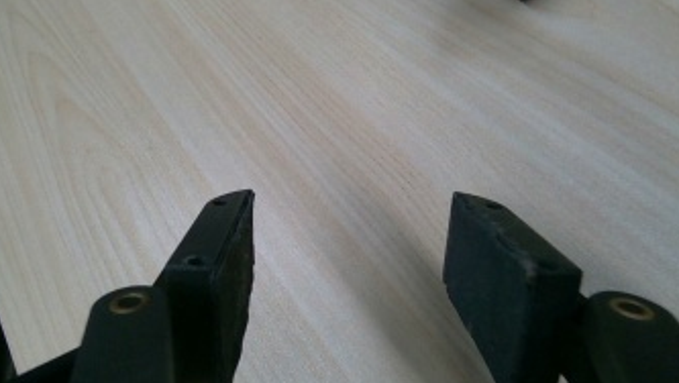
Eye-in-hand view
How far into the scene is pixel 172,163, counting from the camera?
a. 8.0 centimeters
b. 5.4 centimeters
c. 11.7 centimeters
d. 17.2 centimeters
d
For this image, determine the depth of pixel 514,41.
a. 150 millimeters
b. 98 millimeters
a
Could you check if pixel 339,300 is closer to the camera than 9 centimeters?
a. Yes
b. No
b
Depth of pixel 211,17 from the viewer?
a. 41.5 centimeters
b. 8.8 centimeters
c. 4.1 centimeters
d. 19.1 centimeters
d
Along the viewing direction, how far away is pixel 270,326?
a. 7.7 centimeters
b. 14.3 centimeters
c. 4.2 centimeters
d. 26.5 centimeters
b
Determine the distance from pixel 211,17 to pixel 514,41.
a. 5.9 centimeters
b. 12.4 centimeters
b
